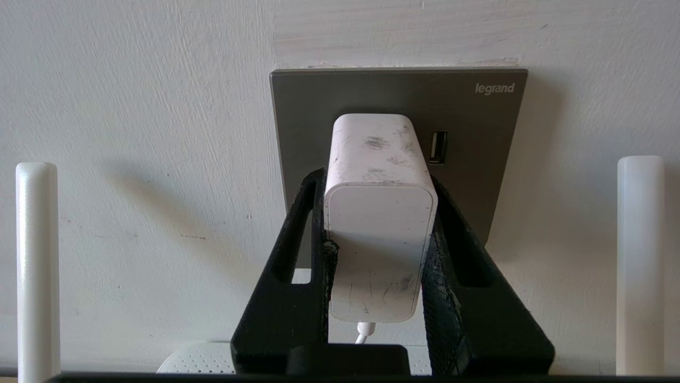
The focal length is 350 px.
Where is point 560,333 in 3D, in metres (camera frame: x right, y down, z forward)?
(0.114, 0.071, 0.178)

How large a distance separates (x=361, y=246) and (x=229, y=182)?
0.241 feet

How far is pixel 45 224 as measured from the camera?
128 mm

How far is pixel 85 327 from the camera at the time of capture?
19.0 centimetres

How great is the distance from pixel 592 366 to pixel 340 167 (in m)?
0.20

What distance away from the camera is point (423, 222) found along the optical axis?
8.8 centimetres

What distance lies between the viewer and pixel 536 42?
0.11m

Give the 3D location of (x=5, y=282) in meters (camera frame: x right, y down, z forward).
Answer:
(-0.172, 0.044, 0.174)

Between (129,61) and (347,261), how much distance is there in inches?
4.08

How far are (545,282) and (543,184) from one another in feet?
0.18

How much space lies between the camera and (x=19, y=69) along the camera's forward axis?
123mm

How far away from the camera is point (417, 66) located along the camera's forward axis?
118 mm

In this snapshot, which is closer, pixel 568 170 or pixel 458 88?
pixel 458 88

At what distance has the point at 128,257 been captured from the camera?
0.16 metres

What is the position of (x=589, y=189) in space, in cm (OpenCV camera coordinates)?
(10.0, -0.3, 13.8)

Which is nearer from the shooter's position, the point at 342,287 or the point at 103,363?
the point at 342,287

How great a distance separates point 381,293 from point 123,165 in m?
0.12

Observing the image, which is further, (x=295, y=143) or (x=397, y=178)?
(x=295, y=143)

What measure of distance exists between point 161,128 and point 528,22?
135 millimetres

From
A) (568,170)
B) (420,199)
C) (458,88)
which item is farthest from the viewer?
(568,170)

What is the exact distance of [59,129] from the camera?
13.3 cm

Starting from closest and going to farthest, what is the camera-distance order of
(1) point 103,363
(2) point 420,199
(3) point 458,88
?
(2) point 420,199 < (3) point 458,88 < (1) point 103,363

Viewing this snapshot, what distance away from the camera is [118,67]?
121mm
